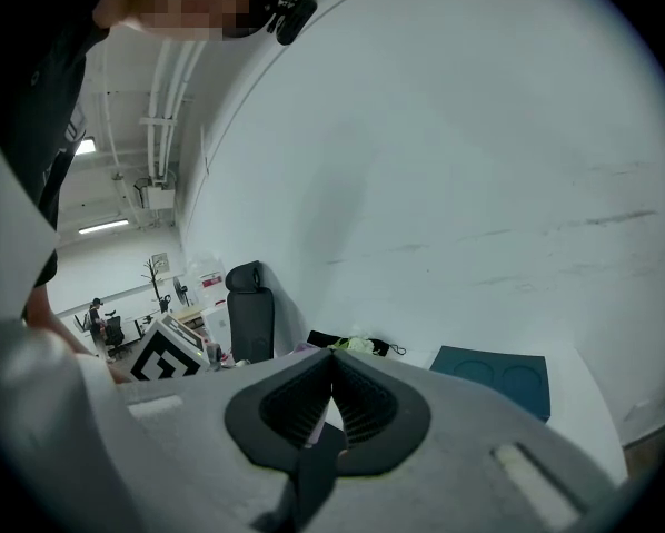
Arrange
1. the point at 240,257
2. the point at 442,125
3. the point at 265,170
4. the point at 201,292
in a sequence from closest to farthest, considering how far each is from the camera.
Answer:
1. the point at 442,125
2. the point at 265,170
3. the point at 240,257
4. the point at 201,292

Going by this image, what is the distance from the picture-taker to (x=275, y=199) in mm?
689

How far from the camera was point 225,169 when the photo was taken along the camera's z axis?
983 millimetres

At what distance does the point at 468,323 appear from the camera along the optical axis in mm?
338

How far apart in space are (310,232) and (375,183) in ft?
0.931

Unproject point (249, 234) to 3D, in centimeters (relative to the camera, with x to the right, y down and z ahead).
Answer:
(-47.6, -18.5, 90.4)

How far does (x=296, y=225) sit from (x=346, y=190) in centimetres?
25.5

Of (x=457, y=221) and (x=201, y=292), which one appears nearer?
(x=457, y=221)

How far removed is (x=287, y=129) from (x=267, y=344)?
3.184 ft

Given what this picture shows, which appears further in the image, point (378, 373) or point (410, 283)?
point (410, 283)

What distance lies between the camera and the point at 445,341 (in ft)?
1.257

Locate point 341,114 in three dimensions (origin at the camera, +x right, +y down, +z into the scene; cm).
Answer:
(2.6, -46.6, 41.0)

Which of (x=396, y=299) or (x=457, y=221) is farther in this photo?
(x=396, y=299)

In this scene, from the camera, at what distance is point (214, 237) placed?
139.0 centimetres

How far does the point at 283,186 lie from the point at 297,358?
69.5 centimetres

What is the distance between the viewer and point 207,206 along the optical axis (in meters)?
1.380

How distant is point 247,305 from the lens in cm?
87.5

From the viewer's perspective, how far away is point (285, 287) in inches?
31.00

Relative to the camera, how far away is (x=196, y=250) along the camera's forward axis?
2154mm

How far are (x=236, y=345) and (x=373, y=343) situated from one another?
88.9cm

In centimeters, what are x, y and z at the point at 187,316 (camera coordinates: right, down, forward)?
(-184.2, 63.0, 170.7)

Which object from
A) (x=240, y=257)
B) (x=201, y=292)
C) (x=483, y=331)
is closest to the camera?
(x=483, y=331)

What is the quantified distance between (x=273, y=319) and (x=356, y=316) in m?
0.414
